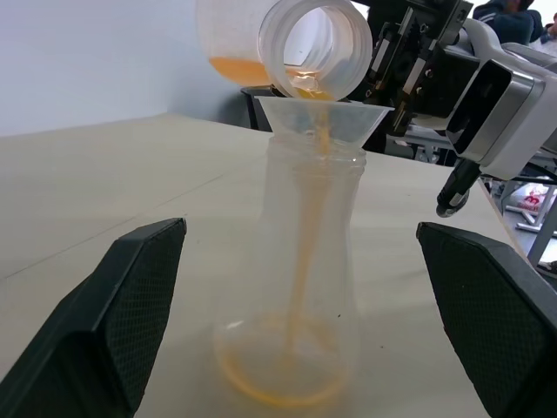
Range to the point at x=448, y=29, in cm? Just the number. 15.8
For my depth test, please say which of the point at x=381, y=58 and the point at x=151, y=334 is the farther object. point at x=381, y=58
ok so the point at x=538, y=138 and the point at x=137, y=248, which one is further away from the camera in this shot point at x=538, y=138
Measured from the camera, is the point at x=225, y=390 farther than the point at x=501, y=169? yes
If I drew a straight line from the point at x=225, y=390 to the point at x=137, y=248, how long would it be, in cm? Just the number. 14.2
